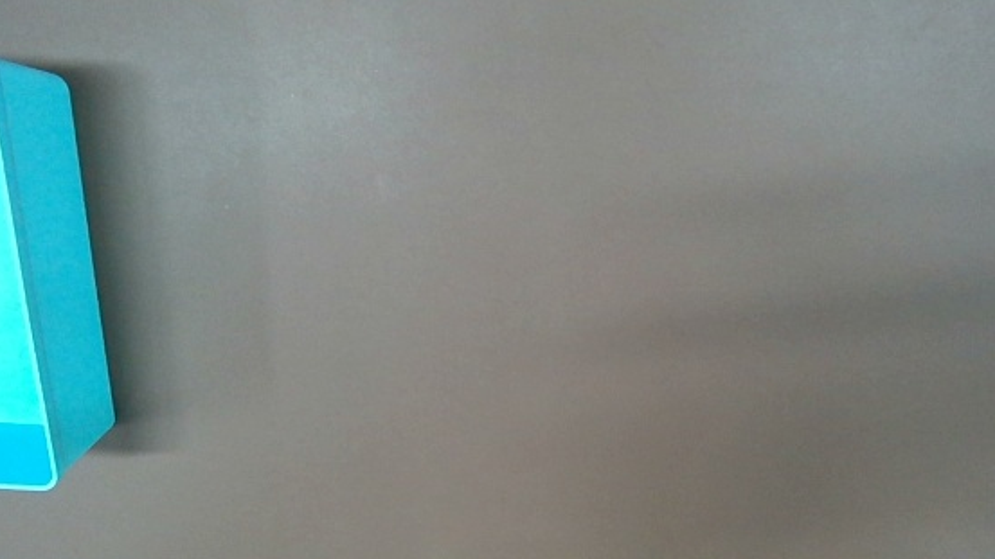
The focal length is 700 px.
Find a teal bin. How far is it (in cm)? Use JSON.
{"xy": [51, 394], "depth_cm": 53.5}
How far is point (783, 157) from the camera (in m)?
0.57
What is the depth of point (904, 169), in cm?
57.7
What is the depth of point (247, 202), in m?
0.58
